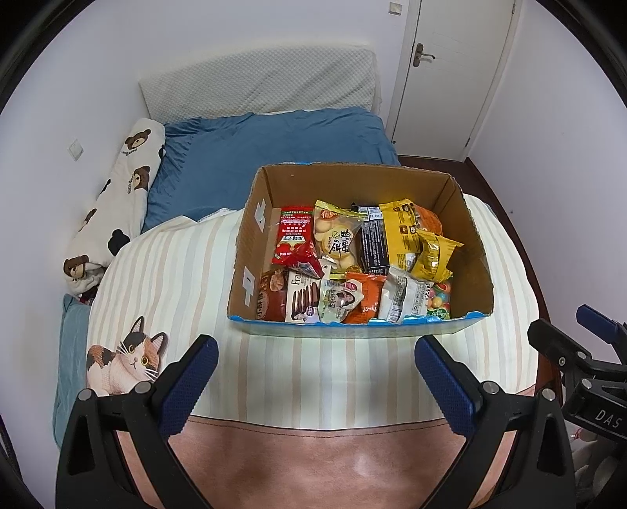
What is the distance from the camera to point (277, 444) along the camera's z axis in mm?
263

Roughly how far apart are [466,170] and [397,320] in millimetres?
2290

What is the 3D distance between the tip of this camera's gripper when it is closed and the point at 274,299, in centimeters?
20.9

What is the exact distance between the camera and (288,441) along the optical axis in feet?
0.873

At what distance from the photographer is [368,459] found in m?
0.248

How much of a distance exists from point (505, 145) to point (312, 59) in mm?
1552

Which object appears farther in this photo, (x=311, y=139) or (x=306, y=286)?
(x=311, y=139)

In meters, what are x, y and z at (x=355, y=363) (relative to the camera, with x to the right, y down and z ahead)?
(0.056, 0.145, 0.324)

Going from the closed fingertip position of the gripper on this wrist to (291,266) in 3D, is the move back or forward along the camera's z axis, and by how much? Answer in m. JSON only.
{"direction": "forward", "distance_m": 0.200}

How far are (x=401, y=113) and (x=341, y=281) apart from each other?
1.791 meters

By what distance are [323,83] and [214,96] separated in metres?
0.663

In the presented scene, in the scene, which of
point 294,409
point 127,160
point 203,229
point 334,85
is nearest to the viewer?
point 294,409

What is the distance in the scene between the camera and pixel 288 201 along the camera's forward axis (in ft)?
1.369

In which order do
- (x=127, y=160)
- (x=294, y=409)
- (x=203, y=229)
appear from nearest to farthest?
(x=294, y=409) → (x=203, y=229) → (x=127, y=160)

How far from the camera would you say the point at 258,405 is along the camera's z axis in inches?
11.42

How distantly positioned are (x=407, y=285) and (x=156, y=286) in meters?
0.402

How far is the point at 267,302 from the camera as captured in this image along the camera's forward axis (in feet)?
1.088

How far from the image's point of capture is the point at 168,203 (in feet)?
2.824

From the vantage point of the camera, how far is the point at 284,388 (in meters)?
0.304

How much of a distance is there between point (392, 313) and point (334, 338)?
9.5cm

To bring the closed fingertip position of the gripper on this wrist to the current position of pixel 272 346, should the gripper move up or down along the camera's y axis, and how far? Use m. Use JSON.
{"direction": "down", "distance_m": 0.086}

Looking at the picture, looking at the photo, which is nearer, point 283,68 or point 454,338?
point 454,338

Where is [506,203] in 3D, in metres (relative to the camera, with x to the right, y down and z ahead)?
(1.516, -0.480, 1.440)

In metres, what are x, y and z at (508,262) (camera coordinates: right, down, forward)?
(0.387, 0.000, 0.374)

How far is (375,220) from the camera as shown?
0.389 metres

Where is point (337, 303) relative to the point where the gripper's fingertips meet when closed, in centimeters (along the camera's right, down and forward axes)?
(2.7, 1.8, 18.0)

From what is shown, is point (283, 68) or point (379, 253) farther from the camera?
point (283, 68)
